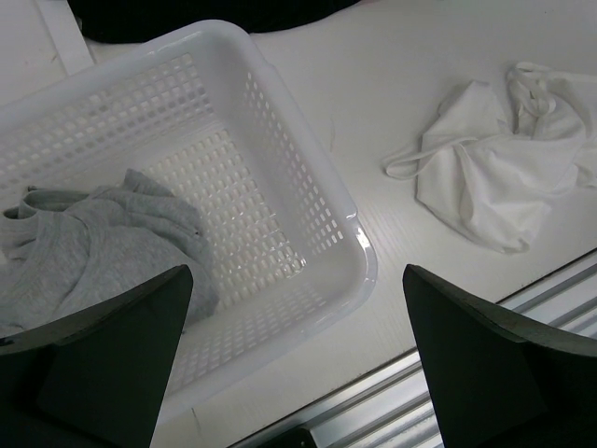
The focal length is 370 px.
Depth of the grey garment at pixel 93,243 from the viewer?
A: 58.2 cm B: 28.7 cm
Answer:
B
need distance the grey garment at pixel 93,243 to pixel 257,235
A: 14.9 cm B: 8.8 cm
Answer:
A
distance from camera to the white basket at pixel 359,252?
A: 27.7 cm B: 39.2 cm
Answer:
A
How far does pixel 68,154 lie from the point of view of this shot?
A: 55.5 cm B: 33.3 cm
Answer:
B
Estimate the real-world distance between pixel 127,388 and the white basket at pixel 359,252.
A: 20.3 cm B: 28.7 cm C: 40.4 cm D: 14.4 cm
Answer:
A
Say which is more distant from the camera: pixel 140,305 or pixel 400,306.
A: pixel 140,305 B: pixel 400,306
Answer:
B
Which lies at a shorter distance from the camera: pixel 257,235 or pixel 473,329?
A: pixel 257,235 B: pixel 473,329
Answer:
B
